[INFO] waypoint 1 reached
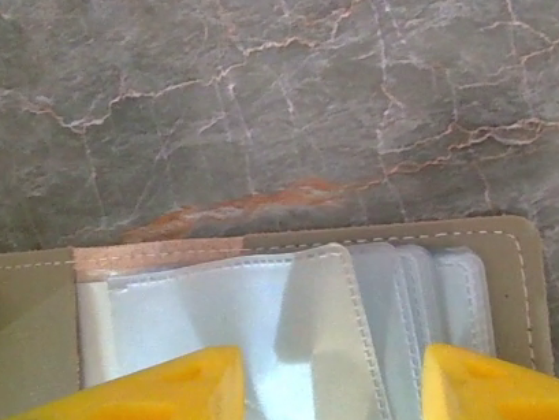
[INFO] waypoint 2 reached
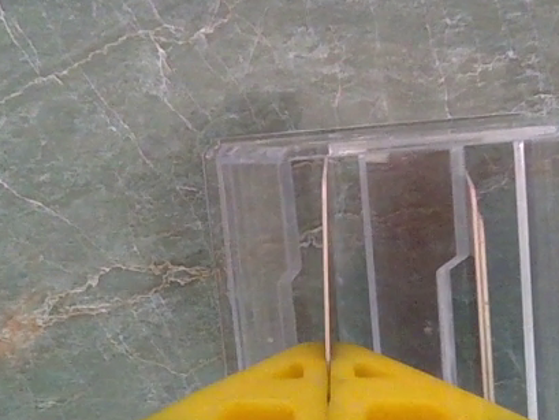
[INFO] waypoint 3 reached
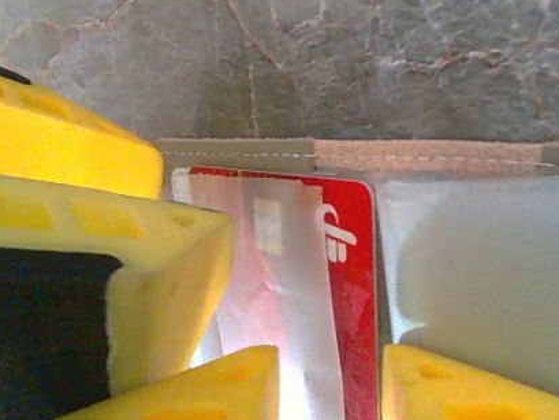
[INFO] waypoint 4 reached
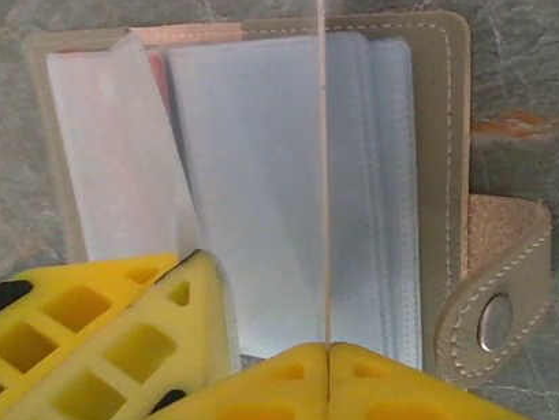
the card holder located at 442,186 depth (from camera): 4.7 inches
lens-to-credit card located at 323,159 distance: 5.0 inches
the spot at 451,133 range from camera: 4.5 inches
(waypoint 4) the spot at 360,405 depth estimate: 2.8 inches
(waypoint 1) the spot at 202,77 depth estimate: 4.6 inches
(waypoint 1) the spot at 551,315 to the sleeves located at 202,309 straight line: 2.7 inches
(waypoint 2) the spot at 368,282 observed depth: 6.1 inches
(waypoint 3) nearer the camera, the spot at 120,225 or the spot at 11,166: The spot at 120,225
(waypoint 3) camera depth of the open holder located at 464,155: 3.3 inches
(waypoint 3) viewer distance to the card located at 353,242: 3.8 inches
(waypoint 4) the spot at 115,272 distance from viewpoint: 4.7 inches
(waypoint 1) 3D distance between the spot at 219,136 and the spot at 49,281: 2.1 inches
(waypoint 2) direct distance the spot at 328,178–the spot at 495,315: 2.6 inches
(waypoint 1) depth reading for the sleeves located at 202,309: 4.5 inches
